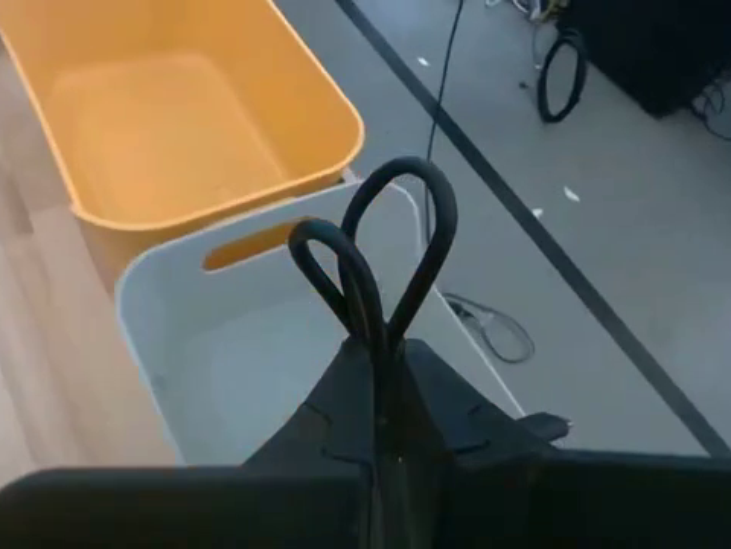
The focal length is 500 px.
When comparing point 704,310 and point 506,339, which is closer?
point 506,339

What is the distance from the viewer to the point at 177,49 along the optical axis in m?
0.34

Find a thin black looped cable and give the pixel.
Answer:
[372, 252]

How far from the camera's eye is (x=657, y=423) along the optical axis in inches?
52.55

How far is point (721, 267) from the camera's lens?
67.03 inches

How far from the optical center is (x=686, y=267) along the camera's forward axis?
1.66m

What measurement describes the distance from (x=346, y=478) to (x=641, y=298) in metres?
1.72

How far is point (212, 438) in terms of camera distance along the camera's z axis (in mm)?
228

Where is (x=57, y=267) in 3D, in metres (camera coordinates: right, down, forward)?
(-0.166, -0.004, 0.252)

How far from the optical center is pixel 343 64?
1741mm

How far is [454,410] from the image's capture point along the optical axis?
0.07 metres

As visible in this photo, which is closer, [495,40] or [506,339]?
[506,339]

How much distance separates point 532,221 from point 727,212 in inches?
32.69

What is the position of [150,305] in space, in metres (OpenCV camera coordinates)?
(-0.091, 0.013, 0.201)

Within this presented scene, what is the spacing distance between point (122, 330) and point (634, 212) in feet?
6.11

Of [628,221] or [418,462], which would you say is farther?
[628,221]

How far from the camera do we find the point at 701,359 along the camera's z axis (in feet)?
4.86

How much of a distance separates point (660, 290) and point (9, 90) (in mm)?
1717
